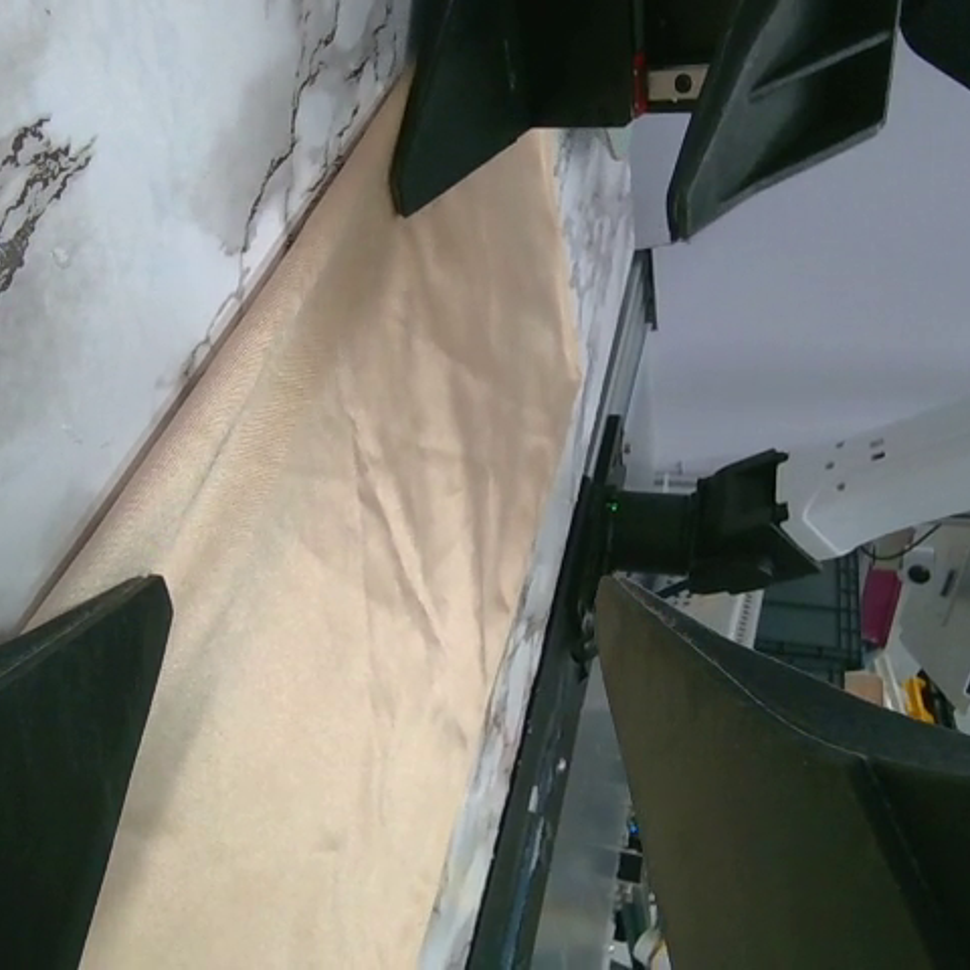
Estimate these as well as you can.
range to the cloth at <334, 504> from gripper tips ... 0.076m
